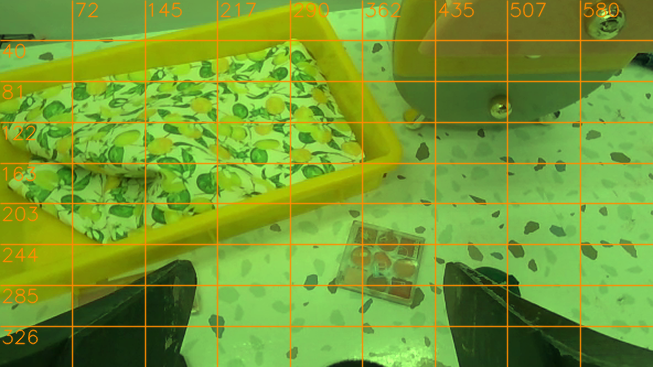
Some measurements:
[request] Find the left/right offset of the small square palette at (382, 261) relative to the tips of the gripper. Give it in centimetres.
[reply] Laterally, the small square palette at (382, 261) lies away from the gripper tips by 4.5 cm right.
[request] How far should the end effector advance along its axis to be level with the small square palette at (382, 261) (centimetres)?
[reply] The forward offset of the small square palette at (382, 261) from the gripper's fingertips along the tool axis is 13.9 cm.
